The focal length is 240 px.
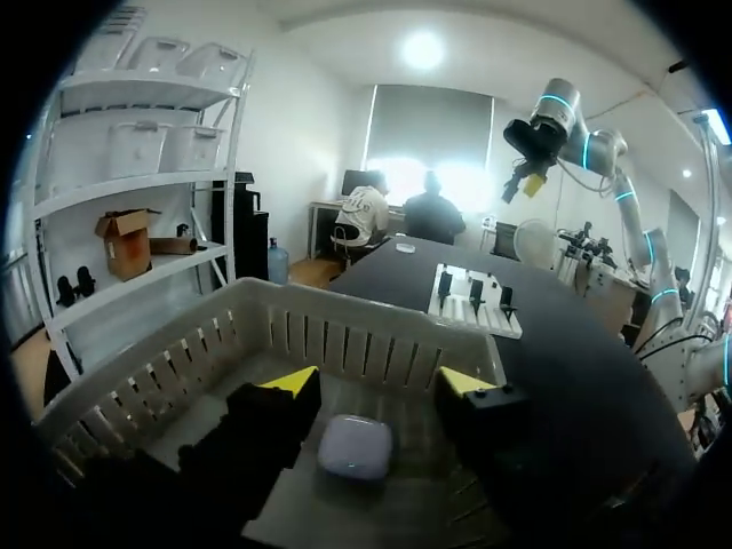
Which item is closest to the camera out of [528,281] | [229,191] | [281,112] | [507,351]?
[507,351]

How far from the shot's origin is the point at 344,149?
9.554ft

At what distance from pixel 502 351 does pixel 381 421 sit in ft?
0.647

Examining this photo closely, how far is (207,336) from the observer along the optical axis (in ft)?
0.564

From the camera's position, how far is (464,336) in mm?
184

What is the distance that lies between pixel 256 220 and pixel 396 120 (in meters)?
2.332

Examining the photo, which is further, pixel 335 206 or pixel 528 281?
pixel 335 206

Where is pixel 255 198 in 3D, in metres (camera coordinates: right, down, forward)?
(-0.892, -0.599, 1.539)

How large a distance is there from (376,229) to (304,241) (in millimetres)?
1059

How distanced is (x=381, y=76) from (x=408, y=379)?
3.361 m

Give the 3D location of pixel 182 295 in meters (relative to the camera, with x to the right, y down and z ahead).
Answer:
(-1.388, 0.112, 1.302)

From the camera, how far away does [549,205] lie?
2374 mm

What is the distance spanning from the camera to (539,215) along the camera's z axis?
8.075ft

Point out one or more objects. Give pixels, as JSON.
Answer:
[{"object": "pale earbud case", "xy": [353, 447]}]

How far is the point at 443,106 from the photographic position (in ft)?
7.906

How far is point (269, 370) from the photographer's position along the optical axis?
0.209 metres

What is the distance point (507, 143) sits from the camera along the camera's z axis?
91.13 inches

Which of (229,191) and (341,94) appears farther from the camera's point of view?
(341,94)
